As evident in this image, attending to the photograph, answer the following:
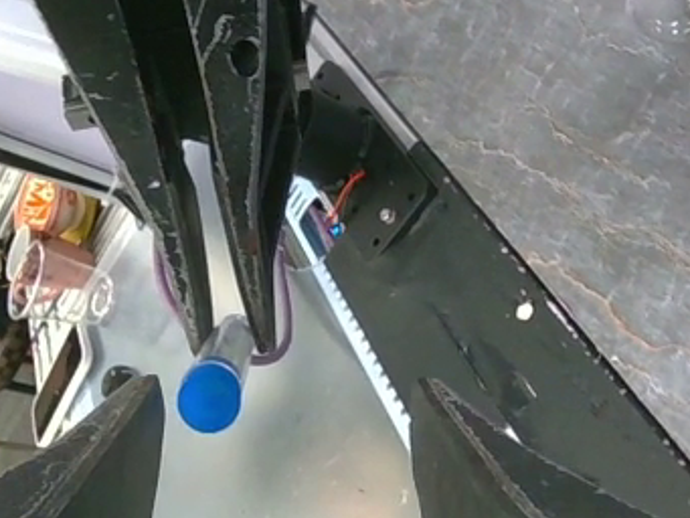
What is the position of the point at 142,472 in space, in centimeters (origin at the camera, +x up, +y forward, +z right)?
(-3.4, 12.4, -3.2)

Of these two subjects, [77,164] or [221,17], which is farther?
[77,164]

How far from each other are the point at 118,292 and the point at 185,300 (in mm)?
702

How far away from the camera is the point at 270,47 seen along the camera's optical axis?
0.20 meters

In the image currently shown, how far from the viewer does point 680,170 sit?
0.40 m

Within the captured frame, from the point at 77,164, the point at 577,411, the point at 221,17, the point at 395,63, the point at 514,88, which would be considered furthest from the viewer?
the point at 77,164

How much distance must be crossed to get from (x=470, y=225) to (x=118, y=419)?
0.40 m

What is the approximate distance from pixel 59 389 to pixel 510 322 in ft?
2.07

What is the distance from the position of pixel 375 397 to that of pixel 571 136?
20.2 centimetres

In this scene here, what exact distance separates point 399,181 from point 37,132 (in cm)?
46.8

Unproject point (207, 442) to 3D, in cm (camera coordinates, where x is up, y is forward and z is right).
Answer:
(-15.4, 65.6, -11.6)

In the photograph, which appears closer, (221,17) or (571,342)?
(221,17)

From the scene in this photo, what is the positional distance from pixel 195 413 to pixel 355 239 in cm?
42.4

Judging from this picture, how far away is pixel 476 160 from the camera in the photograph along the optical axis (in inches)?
20.16

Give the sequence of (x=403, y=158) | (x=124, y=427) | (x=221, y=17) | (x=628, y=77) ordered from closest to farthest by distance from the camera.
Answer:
1. (x=124, y=427)
2. (x=221, y=17)
3. (x=628, y=77)
4. (x=403, y=158)

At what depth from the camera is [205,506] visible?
0.63 meters

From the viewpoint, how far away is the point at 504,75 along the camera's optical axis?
1.686ft

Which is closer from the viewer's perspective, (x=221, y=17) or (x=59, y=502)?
(x=59, y=502)

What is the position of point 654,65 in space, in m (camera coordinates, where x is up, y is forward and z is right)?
(0.102, 0.431, 0.164)

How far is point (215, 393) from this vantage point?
0.15m

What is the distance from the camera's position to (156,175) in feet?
0.66

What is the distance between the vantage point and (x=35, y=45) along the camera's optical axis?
1.547 ft

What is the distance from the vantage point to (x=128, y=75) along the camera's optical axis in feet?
0.63
